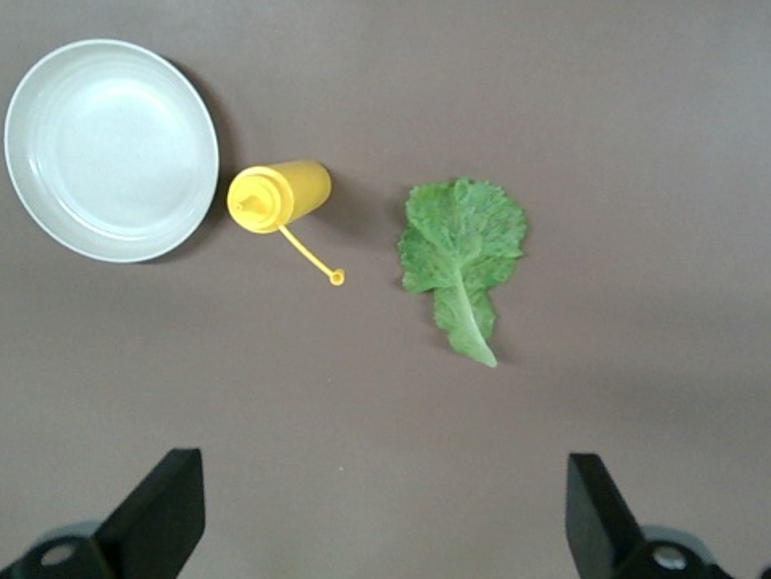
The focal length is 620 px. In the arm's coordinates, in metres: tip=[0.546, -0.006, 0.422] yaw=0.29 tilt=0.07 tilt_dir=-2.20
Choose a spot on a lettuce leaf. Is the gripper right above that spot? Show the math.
Lettuce leaf: at (465, 231)
Where the gripper would land: (440, 237)
Offset right in the picture ≈ 0.023 m
Offset up in the picture ≈ 0.005 m
Picture right, in the arm's axes = (cos(yaw), sin(yaw)) = (cos(0.29), sin(0.29)) = (0.958, 0.286)
Picture up, in the arm's axes = (-sin(yaw), cos(yaw)) = (-0.286, 0.958)
Move = offset right · picture right + offset up · picture up = 0.023 · (0.958, 0.286) + 0.005 · (-0.286, 0.958) = (0.021, 0.011) m
New position = tip + move = (0.546, -0.006) + (0.021, 0.011) = (0.567, 0.005) m
Length of the move = √(0.021² + 0.011²) = 0.024 m
Lined up (within 0.02 m)? 0.024 ≥ 0.02, so no
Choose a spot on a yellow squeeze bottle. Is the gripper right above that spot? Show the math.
Yellow squeeze bottle: at (273, 194)
Where the gripper would land: (440, 237)
Offset right in the picture ≈ -0.114 m
Offset up in the picture ≈ 0.050 m
Picture right, in the arm's axes = (cos(yaw), sin(yaw)) = (cos(0.29), sin(0.29)) = (0.958, 0.286)
Picture up, in the arm's axes = (-sin(yaw), cos(yaw)) = (-0.286, 0.958)
Move = offset right · picture right + offset up · picture up = -0.114 · (0.958, 0.286) + 0.050 · (-0.286, 0.958) = (-0.124, 0.015) m
New position = tip + move = (0.546, -0.006) + (-0.124, 0.015) = (0.422, 0.009) m
Length of the move = √((-0.124)² + 0.015²) = 0.125 m
Lined up (within 0.02 m)? 0.125 ≥ 0.02, so no
